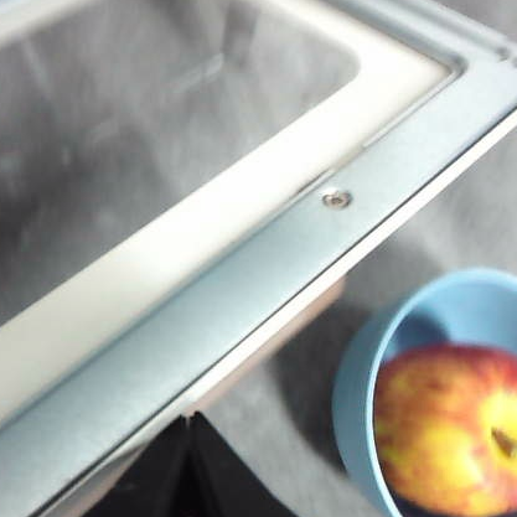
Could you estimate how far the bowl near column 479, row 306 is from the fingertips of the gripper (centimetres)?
The bowl lies roughly 19.6 centimetres from the fingertips.
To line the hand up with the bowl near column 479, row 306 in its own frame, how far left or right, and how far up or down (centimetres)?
To center the bowl near column 479, row 306 on the tool axis, the gripper moves 13.4 centimetres to the right and 2.8 centimetres down.
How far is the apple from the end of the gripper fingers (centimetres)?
The apple is located 14.3 centimetres from the end effector's fingertips.
